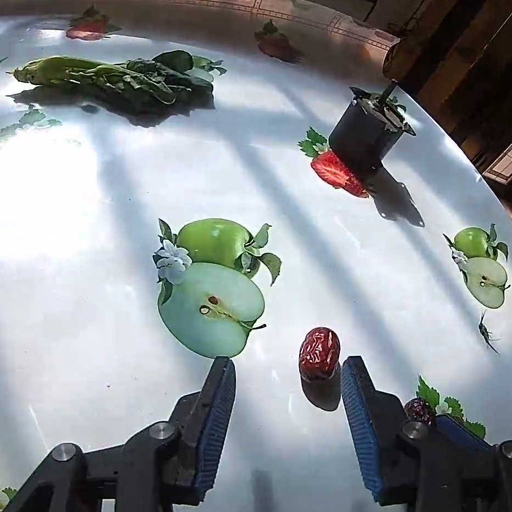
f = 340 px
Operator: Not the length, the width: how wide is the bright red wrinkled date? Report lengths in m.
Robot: 0.021 meters
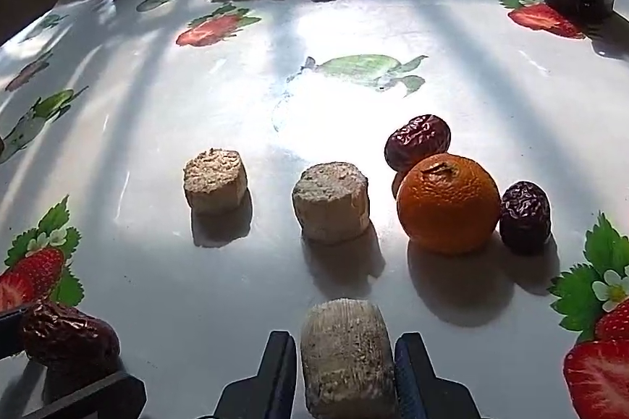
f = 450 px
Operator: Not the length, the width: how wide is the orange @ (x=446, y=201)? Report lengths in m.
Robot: 0.035 meters
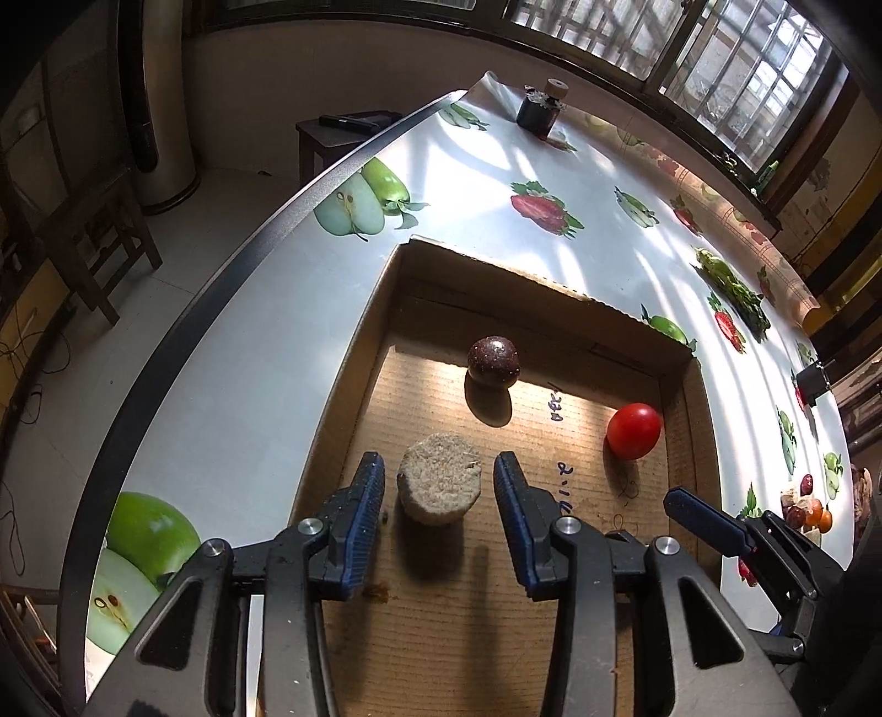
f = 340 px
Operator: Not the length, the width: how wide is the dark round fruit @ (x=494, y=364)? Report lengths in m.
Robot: 0.024 meters
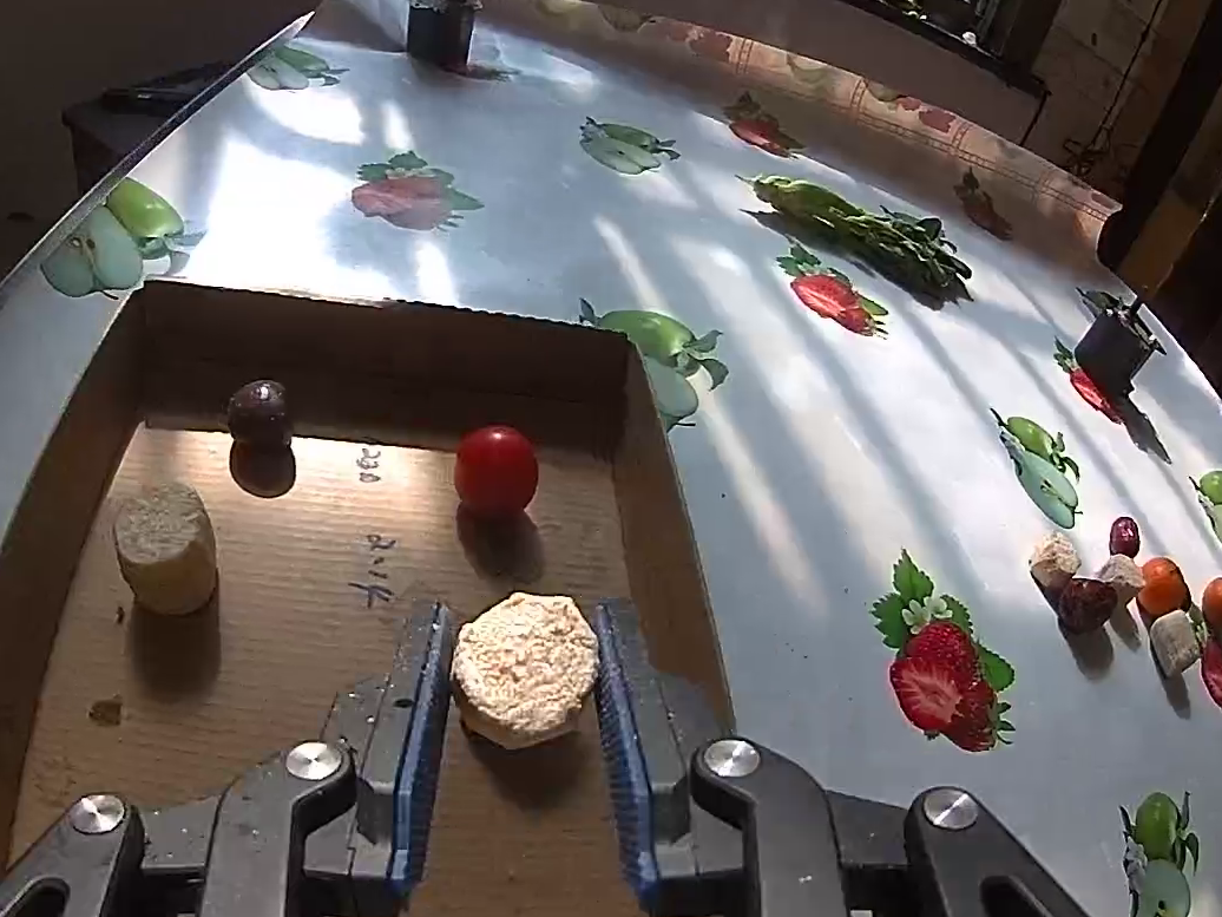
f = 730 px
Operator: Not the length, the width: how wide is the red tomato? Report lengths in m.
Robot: 0.027 meters
